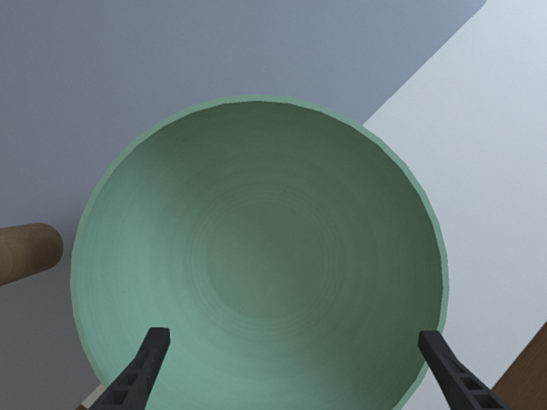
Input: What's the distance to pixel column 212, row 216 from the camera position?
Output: ~258 mm.
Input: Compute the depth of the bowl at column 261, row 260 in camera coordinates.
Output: ~259 mm.
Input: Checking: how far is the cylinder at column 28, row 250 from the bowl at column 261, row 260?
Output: ~134 mm.
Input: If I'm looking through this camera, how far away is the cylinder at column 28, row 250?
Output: ~233 mm.
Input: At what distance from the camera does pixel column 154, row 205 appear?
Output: ~238 mm.
